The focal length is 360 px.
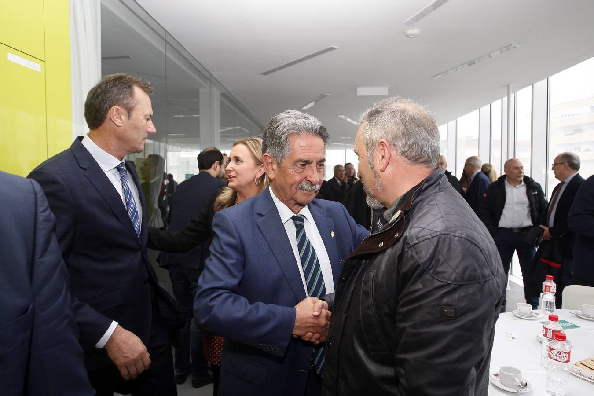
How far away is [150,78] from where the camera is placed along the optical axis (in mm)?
4352

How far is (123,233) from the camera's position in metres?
1.60

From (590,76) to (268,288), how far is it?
22.2ft

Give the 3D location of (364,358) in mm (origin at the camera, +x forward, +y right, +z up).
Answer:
(1006, 191, -452)

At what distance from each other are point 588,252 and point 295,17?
148 inches

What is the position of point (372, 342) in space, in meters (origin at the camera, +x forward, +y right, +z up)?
(1.00, 0.21, -0.40)

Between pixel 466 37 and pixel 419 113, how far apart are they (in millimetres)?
4492

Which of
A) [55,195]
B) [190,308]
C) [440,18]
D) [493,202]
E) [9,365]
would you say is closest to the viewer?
[9,365]

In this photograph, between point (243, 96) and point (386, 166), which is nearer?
point (386, 166)

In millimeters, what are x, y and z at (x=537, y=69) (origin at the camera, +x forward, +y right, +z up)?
(6316, 4243, 2275)

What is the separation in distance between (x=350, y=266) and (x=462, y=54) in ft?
17.9

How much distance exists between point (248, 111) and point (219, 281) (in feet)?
31.1

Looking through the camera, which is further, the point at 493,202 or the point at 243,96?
the point at 243,96

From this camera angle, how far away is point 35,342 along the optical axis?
0.79 m

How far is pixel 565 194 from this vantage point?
4.02 m

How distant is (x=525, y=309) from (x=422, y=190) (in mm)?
1752

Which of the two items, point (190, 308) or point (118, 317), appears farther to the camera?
point (190, 308)

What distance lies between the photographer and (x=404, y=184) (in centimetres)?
113

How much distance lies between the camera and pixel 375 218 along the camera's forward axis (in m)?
2.74

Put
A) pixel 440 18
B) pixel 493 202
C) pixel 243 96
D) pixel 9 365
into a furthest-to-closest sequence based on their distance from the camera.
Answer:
pixel 243 96, pixel 493 202, pixel 440 18, pixel 9 365

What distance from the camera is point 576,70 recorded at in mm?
6109

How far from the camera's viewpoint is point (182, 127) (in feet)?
17.9

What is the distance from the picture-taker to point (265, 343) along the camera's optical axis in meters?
1.24
